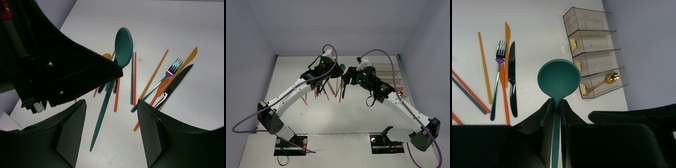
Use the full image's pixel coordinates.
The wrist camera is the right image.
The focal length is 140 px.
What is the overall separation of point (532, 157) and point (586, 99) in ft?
1.555

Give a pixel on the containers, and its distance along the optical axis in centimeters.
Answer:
(592, 30), 50.1 centimeters

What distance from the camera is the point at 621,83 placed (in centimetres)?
61.5

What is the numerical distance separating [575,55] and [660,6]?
0.376 meters

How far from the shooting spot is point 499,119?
35.3 centimetres

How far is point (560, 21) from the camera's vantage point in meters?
0.492

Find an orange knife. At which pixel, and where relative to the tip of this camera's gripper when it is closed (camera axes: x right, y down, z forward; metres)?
[507,38], offset (-0.150, -0.152, 0.235)

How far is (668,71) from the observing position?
539mm

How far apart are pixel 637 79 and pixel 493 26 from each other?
24.53 inches

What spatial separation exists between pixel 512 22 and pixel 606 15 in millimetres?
410

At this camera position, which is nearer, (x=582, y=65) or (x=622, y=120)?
(x=622, y=120)

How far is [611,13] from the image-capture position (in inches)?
23.44

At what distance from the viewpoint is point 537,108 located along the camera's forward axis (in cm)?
41.3

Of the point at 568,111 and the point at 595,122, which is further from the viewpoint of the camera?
the point at 595,122

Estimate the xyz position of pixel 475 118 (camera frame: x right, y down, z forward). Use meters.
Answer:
(-0.208, 0.078, 0.324)

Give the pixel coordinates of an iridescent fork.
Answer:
[497, 77]

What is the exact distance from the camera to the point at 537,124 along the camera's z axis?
7.9cm

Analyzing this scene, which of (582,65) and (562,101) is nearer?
(562,101)

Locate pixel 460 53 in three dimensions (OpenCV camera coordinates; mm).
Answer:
(-242, -78, 322)

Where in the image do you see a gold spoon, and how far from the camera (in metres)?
[606, 80], 0.583 metres

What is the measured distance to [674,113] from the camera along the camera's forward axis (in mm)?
135

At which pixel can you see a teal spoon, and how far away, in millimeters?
(559,78), 131 millimeters

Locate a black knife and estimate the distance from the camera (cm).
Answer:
(512, 77), 38.0 cm
